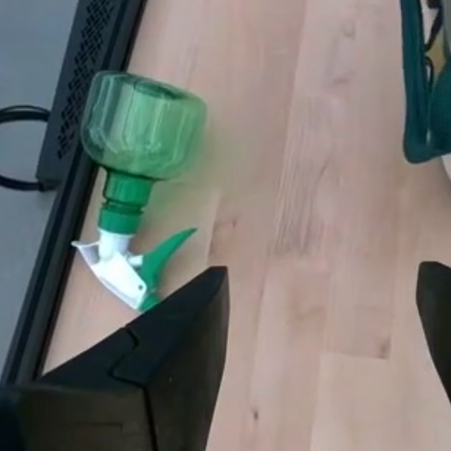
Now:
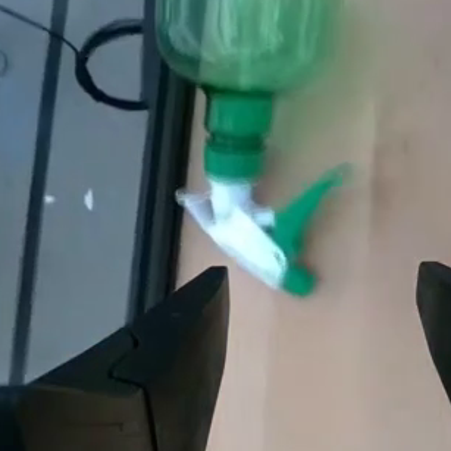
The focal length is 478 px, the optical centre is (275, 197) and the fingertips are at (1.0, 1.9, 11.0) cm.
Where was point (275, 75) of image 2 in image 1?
[155, 167]
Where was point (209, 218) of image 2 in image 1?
[95, 258]
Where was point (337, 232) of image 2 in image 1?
[184, 274]
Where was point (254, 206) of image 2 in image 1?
[129, 252]
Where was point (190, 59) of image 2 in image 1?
[99, 149]
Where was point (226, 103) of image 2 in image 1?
[121, 180]
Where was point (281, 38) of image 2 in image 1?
[162, 145]
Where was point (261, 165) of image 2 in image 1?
[137, 225]
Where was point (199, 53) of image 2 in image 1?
[106, 146]
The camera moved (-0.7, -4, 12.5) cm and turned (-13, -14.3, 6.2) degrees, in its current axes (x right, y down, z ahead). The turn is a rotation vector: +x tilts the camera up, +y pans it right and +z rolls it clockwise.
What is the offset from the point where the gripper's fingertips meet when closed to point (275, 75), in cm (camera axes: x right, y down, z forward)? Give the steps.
Same point in image 1: (155, 167)
Lens distortion: small
With the camera's turn undone = (155, 167) rotated by (13, 14.3, -6.2) degrees = (266, 64)
Parallax in y = 64 − 75 = -11 px
Pixels from centre = 64 − 197 = -133 px
Depth = (focal length × move down − pixels from centre × move ahead) ÷ parallax = (478 × (-4) − (-133) × 12.5) ÷ (-11) = (-1912 − (-1662.5)) ÷ (-11) = -249.5 ÷ (-11) = 22.7 cm
Right of the camera = (x − centre x) × depth ÷ focal length = (275 − 275) × 22.7 ÷ 478 = 0.0 cm
Down from the camera = (y − centre y) × depth ÷ focal length = (75 − 197) × 22.7 ÷ 478 = -5.8 cm
From the fingertips = (right, down, depth) − fingertips = (0.0, -5.8, 22.7) − (1.0, 1.9, 11.0) = (-1.0, -7.7, 11.7) cm
Between the fingers? no
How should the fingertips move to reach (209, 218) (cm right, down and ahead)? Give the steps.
Same point in image 1: (95, 258)
Lens distortion: small
With the camera's turn undone = (95, 258) rotated by (13, 14.3, -6.2) degrees = (224, 160)
Parallax in y = 160 − 218 = -58 px
Pixels from centre = 160 − 197 = -37 px
Depth = (focal length × move down − pixels from centre × move ahead) ÷ parallax = (478 × (-4) − (-37) × 12.5) ÷ (-58) = (-1912 − (-462.5)) ÷ (-58) = -1449.5 ÷ (-58) = 25.0 cm
Right of the camera = (x − centre x) × depth ÷ focal length = (209 − 275) × 25.0 ÷ 478 = -3.5 cm
Down from the camera = (y − centre y) × depth ÷ focal length = (218 − 197) × 25.0 ÷ 478 = 1.1 cm
From the fingertips = (right, down, depth) − fingertips = (-3.5, 1.1, 25.0) − (1.0, 1.9, 11.0) = (-4.5, -0.8, 14.0) cm
Between the fingers? no
